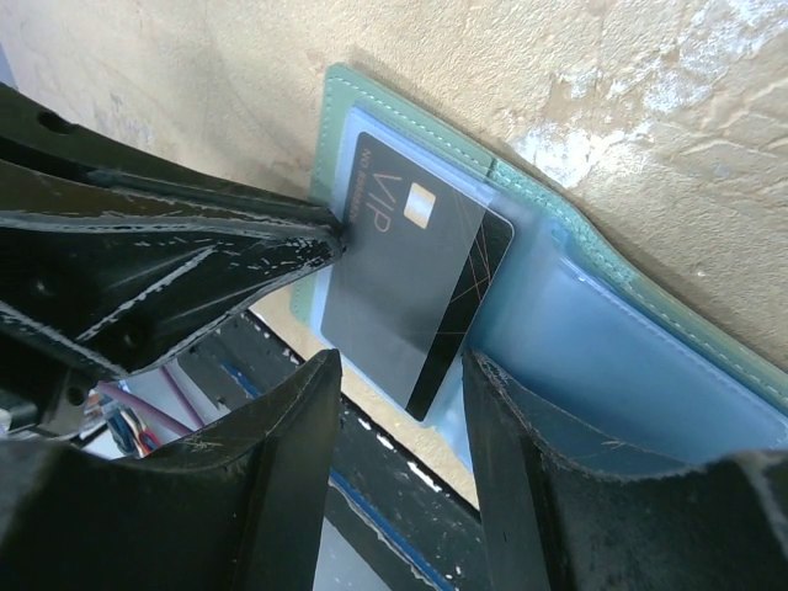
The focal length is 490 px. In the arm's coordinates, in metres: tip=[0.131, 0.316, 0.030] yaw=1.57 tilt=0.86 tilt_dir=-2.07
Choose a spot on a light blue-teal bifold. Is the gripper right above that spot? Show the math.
Light blue-teal bifold: at (640, 331)
Where the gripper would land: (417, 350)
Gap right in the image ≈ 0.062 m
Gap up in the image ≈ 0.035 m
Image right, in the arm's axes = (cos(yaw), sin(yaw)) = (cos(1.57), sin(1.57)) = (0.001, 1.000)
Image up, in the arm's axes = (-sin(yaw), cos(yaw)) = (-1.000, 0.001)
Move = gap right * image right + gap up * image up = 0.062 * (0.001, 1.000) + 0.035 * (-1.000, 0.001) = (-0.035, 0.062) m
Goal = tip + move = (0.131, 0.316) + (-0.035, 0.062) = (0.096, 0.378) m
Distance to move = sqrt((-0.035)^2 + 0.062^2) = 0.071 m
Lined up (within 0.02 m)? 0.071 >= 0.02, so no
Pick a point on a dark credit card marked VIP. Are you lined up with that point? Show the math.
Dark credit card marked VIP: at (418, 283)
Where the gripper would land: (417, 350)
Gap right in the image ≈ 0.000 m
Gap up in the image ≈ 0.024 m
Image right, in the arm's axes = (cos(yaw), sin(yaw)) = (cos(1.57), sin(1.57)) = (0.001, 1.000)
Image up, in the arm's axes = (-sin(yaw), cos(yaw)) = (-1.000, 0.001)
Move = gap right * image right + gap up * image up = 0.000 * (0.001, 1.000) + 0.024 * (-1.000, 0.001) = (-0.024, 0.000) m
Goal = tip + move = (0.131, 0.316) + (-0.024, 0.000) = (0.107, 0.316) m
Distance to move = sqrt((-0.024)^2 + 0.000^2) = 0.024 m
Lined up (within 0.02 m)? 0.024 >= 0.02, so no
